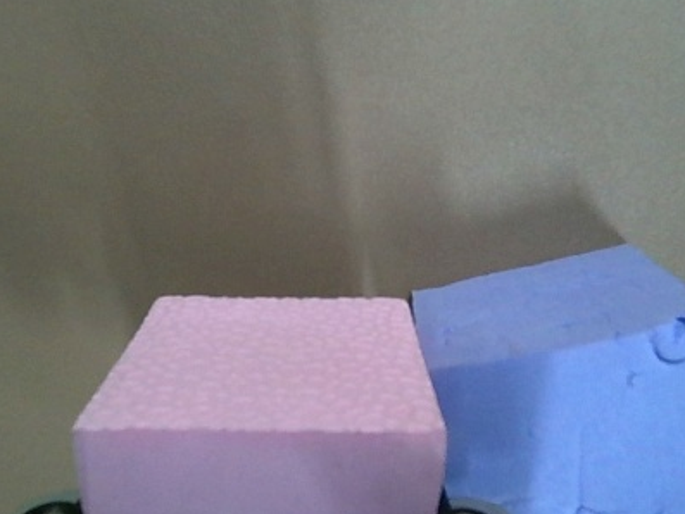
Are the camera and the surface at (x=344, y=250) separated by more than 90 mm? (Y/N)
Y.
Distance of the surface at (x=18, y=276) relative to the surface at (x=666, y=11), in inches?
Approx. 7.8 in.
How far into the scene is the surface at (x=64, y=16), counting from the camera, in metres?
Approx. 0.181 m.
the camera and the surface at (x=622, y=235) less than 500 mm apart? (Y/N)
Y.
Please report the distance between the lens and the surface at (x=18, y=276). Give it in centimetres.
Approx. 20.0 cm.
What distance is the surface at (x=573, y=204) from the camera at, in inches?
Approx. 7.3 in.
